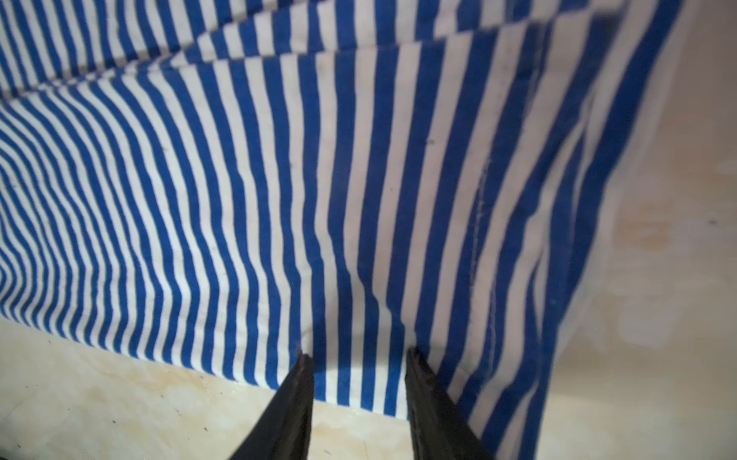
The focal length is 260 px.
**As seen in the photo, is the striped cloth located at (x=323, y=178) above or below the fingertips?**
above

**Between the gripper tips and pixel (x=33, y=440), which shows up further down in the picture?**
pixel (x=33, y=440)

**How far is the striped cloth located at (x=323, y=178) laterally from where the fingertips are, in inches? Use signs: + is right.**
-0.5

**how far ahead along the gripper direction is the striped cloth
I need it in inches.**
0.7

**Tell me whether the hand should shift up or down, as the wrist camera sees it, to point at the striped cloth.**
up

